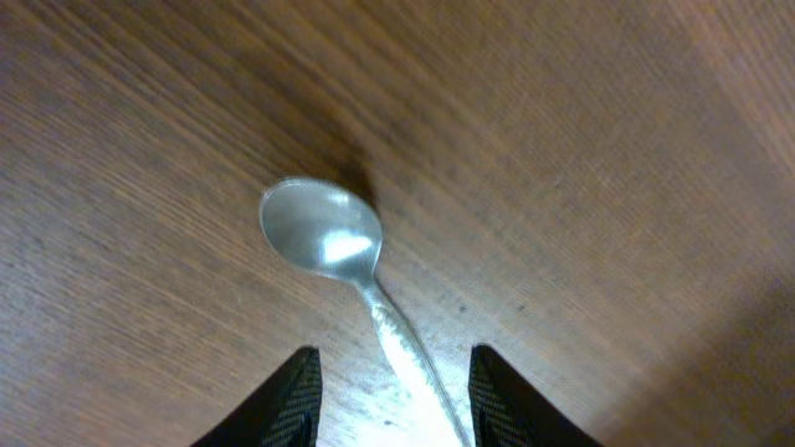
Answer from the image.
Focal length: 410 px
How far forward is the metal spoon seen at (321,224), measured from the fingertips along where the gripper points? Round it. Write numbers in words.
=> three centimetres
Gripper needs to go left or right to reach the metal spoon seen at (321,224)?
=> left
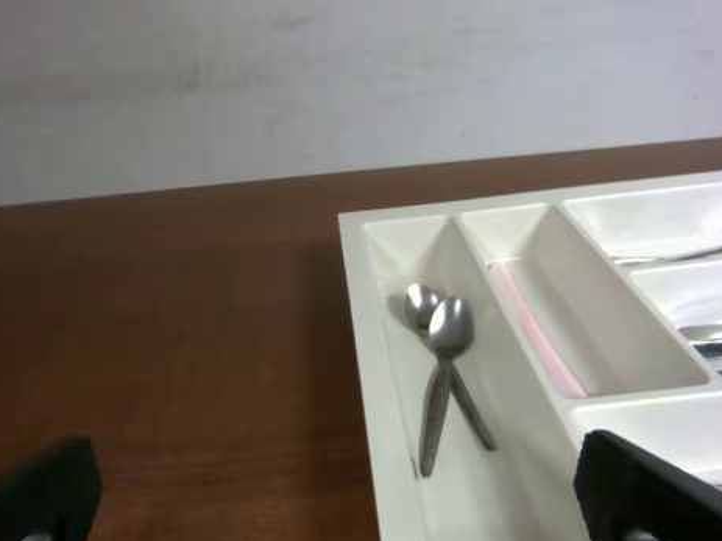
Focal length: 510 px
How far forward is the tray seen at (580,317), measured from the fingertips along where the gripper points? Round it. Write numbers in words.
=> twenty-four centimetres
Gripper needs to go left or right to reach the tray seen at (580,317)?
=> right
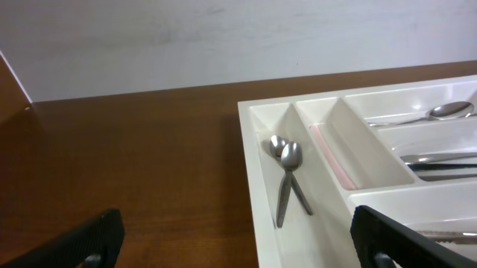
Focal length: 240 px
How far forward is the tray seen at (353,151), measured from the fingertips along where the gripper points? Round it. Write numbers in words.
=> twenty-four centimetres
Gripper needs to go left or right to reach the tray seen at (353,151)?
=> right
